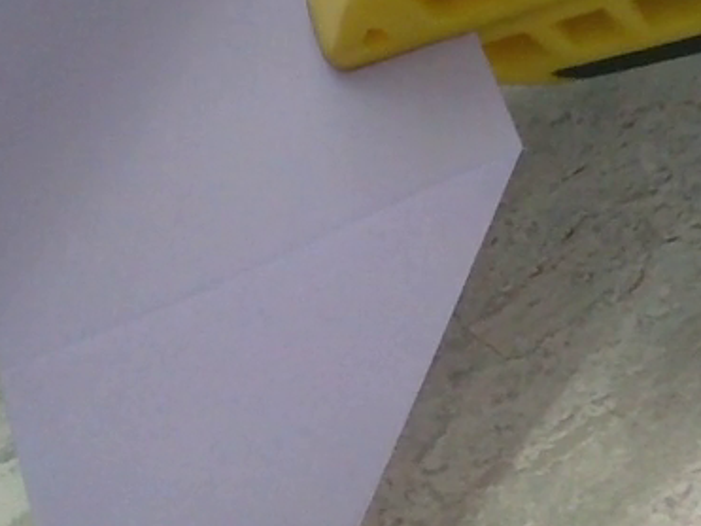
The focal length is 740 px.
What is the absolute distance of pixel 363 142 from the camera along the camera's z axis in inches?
4.43

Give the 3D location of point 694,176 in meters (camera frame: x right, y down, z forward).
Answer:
(0.074, -0.018, 0.157)

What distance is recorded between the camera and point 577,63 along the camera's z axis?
111mm

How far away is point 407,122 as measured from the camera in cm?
10.9

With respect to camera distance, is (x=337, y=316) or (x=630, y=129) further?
(x=630, y=129)

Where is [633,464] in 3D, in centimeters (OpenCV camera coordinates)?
(5.5, 3.9, 13.9)

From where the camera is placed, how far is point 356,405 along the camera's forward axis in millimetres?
107

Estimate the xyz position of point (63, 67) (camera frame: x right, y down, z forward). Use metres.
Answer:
(-0.053, -0.036, 0.139)

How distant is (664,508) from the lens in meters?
0.137

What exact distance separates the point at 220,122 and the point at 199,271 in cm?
2.5

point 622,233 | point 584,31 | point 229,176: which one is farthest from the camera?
point 622,233

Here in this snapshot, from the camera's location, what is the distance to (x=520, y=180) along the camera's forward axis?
0.508 ft

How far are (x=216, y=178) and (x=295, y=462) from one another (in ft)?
0.158

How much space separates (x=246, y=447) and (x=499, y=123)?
0.200 ft

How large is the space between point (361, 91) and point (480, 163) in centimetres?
2.3

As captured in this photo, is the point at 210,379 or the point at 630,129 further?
the point at 630,129

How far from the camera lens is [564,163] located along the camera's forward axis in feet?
0.514

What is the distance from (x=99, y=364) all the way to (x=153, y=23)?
0.061 m

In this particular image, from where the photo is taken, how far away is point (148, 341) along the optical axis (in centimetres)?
12.5

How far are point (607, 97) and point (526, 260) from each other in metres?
0.042

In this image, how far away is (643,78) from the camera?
16.4cm

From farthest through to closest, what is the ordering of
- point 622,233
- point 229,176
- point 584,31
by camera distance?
point 622,233 > point 229,176 > point 584,31

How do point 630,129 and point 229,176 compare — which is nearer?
point 229,176
